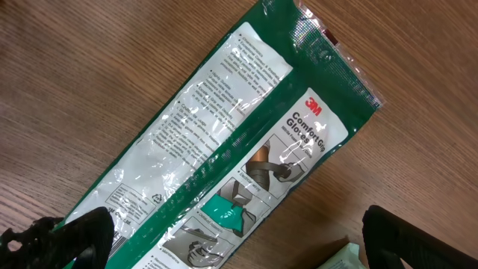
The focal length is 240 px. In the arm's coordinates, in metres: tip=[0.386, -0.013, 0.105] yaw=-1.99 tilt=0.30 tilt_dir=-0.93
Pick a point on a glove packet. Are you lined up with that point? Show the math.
Glove packet: pixel (224, 142)
Going straight down, the gripper lands at: (220, 152)
Error right in the picture ≈ 0.003 m
Error up in the picture ≈ 0.008 m
Picture right, in the arm's axes = (cos(yaw), sin(yaw)) = (cos(-1.99), sin(-1.99)) = (-0.407, -0.913)
Picture up, in the arm's axes = (-sin(yaw), cos(yaw)) = (0.913, -0.407)
Move = error right × picture right + error up × picture up = 0.003 × (-0.407, -0.913) + 0.008 × (0.913, -0.407) = (0.006, -0.006) m
Goal = tip + move = (0.386, -0.013) + (0.006, -0.006) = (0.392, -0.019) m
Distance to move = √(0.006² + (-0.006)²) = 0.008 m
Lined up (within 0.02 m)? 0.008 < 0.02, so yes
